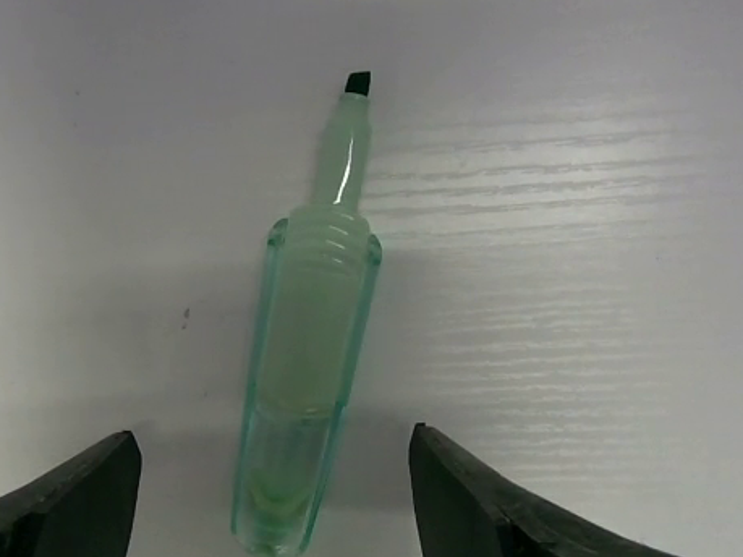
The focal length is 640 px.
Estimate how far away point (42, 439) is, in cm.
17.3
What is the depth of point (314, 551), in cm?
17.0
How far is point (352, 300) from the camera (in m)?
0.16
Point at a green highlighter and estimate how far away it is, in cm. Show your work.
Location: (306, 379)
Opposite edges: (257, 306), (366, 322)
Size in the image = sqrt((366 - 257)^2 + (322 - 306)^2) = 110 px
Real size: about 2.7 cm
Depth = focal length * real size / size in the image = 640 * 2.7 / 110 = 15.7 cm
